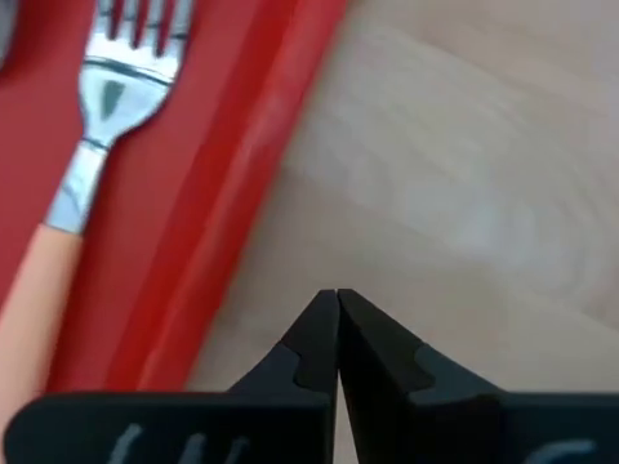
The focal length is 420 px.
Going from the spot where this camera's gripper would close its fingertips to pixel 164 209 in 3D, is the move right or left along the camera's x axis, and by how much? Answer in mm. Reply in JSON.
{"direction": "left", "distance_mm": 46}

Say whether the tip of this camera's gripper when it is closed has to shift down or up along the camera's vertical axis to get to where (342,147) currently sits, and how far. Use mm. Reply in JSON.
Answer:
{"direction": "up", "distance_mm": 41}

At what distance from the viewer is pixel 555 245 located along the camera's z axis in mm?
117

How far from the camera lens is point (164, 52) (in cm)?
10.8

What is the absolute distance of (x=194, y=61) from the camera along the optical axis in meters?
0.11

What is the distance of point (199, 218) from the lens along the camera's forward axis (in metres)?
0.11

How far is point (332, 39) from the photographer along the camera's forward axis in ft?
0.36

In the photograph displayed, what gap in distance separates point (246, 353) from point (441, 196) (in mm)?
68

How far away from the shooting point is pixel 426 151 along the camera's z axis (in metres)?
0.11

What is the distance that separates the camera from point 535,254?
0.382ft

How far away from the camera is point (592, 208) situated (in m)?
0.12

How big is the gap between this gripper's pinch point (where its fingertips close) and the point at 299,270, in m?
0.01

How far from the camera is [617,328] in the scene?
4.65 inches

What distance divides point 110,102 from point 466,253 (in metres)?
0.10

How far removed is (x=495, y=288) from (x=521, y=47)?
0.215ft

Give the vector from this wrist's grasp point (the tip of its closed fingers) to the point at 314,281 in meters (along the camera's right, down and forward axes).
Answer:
(-0.005, -0.006, 0.004)

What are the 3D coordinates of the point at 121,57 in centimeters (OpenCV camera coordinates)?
(-5.0, -4.6, 10.8)

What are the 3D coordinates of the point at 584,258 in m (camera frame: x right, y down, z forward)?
(0.076, 0.007, 0.117)

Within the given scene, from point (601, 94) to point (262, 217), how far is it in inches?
3.85

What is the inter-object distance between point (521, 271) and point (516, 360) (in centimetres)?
2.5

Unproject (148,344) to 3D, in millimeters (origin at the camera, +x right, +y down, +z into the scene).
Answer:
(-44, 31, 112)

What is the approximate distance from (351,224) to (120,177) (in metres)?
0.06
